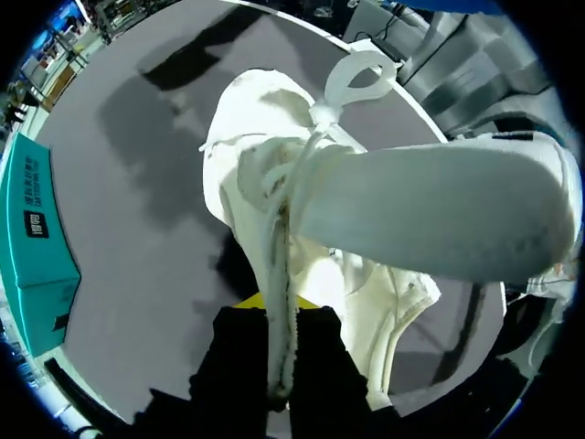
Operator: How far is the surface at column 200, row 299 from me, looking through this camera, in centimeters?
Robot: about 18.9 cm
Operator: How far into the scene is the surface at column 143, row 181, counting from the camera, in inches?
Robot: about 7.5 in
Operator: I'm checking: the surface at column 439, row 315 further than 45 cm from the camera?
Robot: no
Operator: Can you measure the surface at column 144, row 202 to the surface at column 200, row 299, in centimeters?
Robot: about 13.4 cm
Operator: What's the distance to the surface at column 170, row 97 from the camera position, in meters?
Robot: about 0.205 m
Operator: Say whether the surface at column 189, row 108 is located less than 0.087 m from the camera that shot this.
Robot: no
